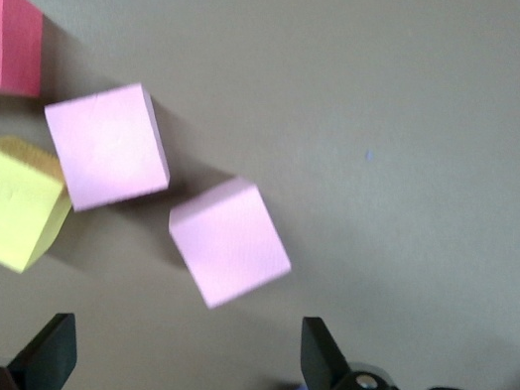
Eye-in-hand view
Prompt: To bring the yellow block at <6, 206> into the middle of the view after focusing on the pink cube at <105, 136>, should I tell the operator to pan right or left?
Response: Left

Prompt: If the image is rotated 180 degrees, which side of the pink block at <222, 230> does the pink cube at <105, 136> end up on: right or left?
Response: Right

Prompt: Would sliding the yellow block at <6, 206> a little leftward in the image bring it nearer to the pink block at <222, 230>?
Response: No

